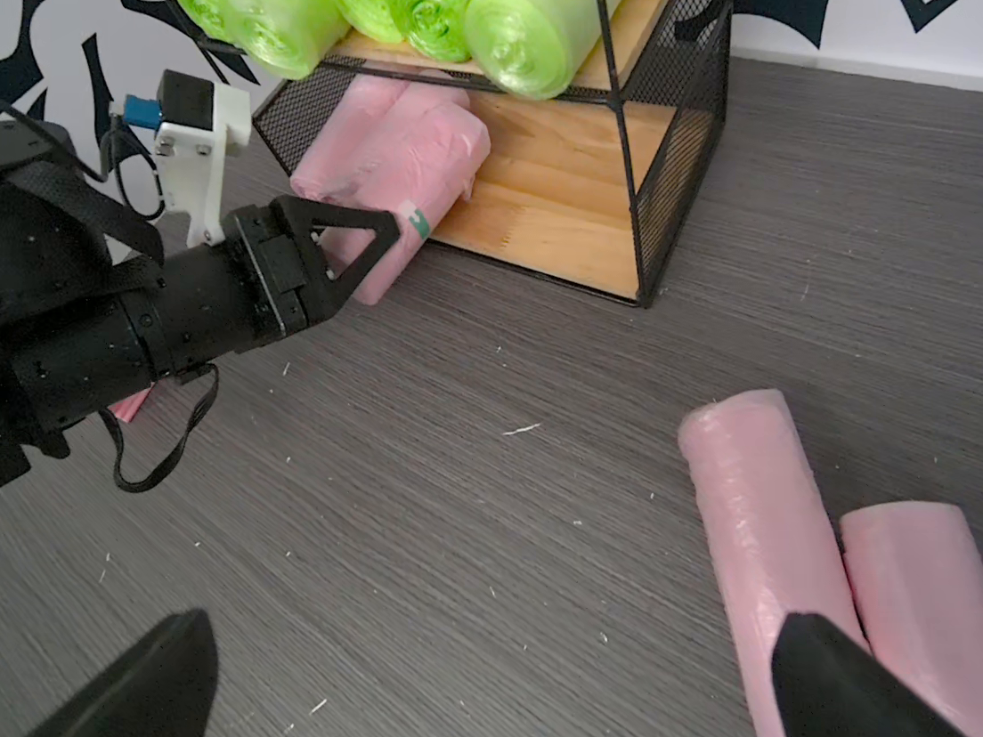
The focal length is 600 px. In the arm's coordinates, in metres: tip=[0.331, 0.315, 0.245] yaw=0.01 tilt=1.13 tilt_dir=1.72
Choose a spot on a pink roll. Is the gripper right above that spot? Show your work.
Pink roll: at (759, 498)
Spot straight below the gripper: (653, 733)
Gap right in the image ≈ 0.062 m
Gap up in the image ≈ 0.079 m
Image right, in the arm's axes = (cos(yaw), sin(yaw)) = (cos(0.01), sin(0.01)) = (1.000, 0.010)
Image up, in the arm's axes = (-sin(yaw), cos(yaw)) = (-0.010, 1.000)
Move = gap right · image right + gap up · image up = 0.062 · (1.000, 0.010) + 0.079 · (-0.010, 1.000) = (0.061, 0.080) m
Goal = tip + move = (0.331, 0.315) + (0.061, 0.080) = (0.392, 0.395) m
Length of the move = √(0.061² + 0.080²) = 0.101 m
Lined up (within 0.02 m)? 0.101 ≥ 0.02, so no
